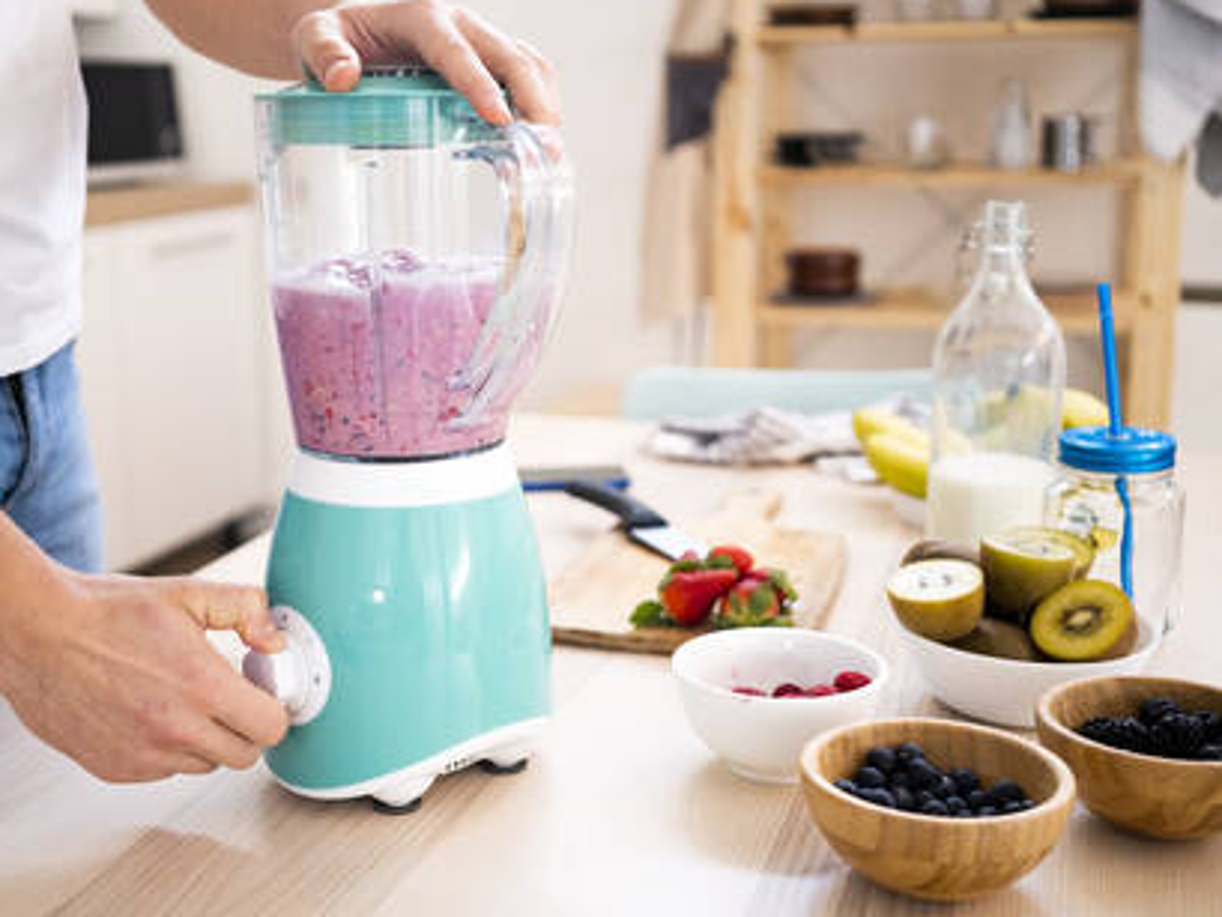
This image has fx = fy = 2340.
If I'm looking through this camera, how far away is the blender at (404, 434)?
1211 millimetres
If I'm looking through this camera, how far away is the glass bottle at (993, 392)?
1661 millimetres
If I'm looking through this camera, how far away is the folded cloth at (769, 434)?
1962 millimetres
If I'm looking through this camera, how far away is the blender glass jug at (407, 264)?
1234 millimetres
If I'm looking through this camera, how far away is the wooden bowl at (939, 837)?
1083 millimetres
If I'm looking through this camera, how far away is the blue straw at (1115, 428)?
1373 millimetres
